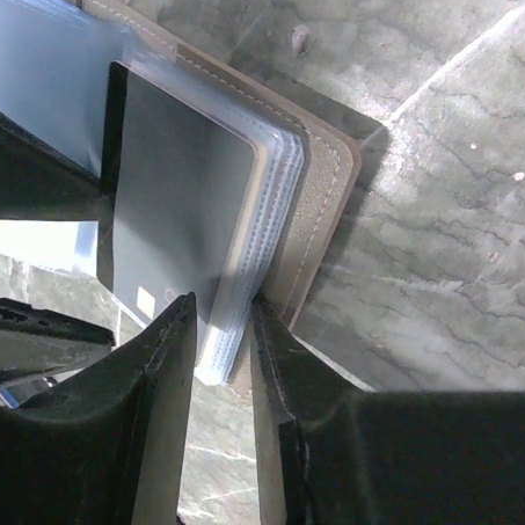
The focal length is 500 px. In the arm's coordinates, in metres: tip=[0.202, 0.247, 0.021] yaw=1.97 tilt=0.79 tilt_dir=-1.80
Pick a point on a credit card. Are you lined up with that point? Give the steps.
Credit card: at (179, 201)
Spot straight below the gripper: (221, 307)
Gap right in the picture: about -0.014 m
Gap up in the picture: about 0.031 m
Picture right, in the arm's axes = (cos(yaw), sin(yaw)) = (cos(1.97), sin(1.97)) = (-0.389, 0.921)
Picture up, in the arm's axes = (-sin(yaw), cos(yaw)) = (-0.921, -0.389)
Move = gap right * picture right + gap up * picture up = -0.014 * (-0.389, 0.921) + 0.031 * (-0.921, -0.389) = (-0.023, -0.025) m
New position = tip + move = (0.202, 0.247) + (-0.023, -0.025) = (0.179, 0.222) m
Distance to move = sqrt((-0.023)^2 + (-0.025)^2) = 0.034 m
Lined up (within 0.02 m)? 0.034 >= 0.02, so no
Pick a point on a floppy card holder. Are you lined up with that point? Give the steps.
Floppy card holder: at (326, 189)
Spot straight below the gripper: (221, 307)
Gap right in the picture: about 0.028 m
Gap up in the picture: about 0.040 m
Picture right, in the arm's axes = (cos(yaw), sin(yaw)) = (cos(1.97), sin(1.97)) = (-0.389, 0.921)
Picture up, in the arm's axes = (-sin(yaw), cos(yaw)) = (-0.921, -0.389)
Move = gap right * picture right + gap up * picture up = 0.028 * (-0.389, 0.921) + 0.040 * (-0.921, -0.389) = (-0.048, 0.010) m
New position = tip + move = (0.202, 0.247) + (-0.048, 0.010) = (0.154, 0.257) m
Distance to move = sqrt((-0.048)^2 + 0.010^2) = 0.049 m
Lined up (within 0.02 m)? 0.049 >= 0.02, so no
